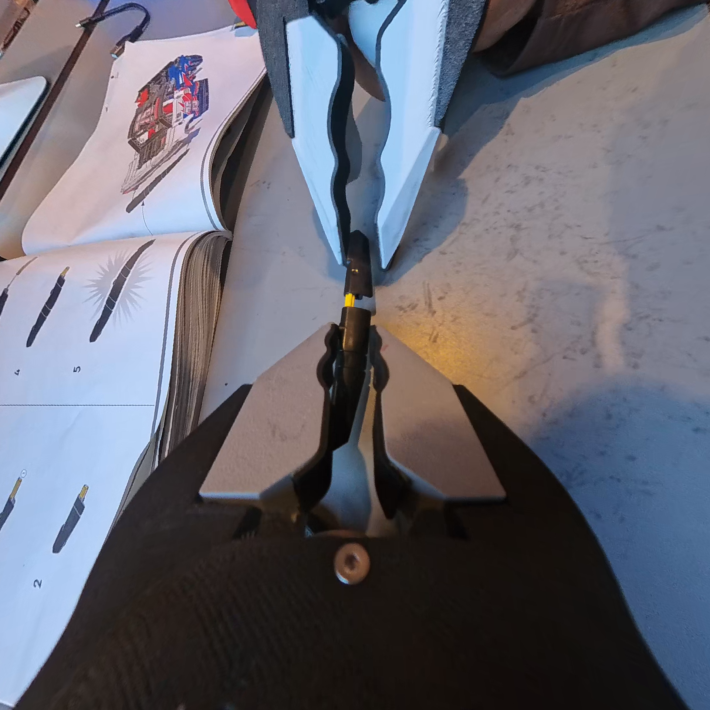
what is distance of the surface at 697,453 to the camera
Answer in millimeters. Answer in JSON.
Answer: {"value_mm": 117}
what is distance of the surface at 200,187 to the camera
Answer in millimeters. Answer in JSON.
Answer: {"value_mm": 190}
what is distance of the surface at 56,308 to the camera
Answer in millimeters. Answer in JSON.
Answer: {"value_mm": 189}
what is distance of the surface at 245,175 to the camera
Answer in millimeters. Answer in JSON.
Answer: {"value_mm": 229}
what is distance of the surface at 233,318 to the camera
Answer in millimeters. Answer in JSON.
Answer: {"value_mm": 191}
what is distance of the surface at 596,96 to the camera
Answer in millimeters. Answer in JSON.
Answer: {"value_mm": 176}
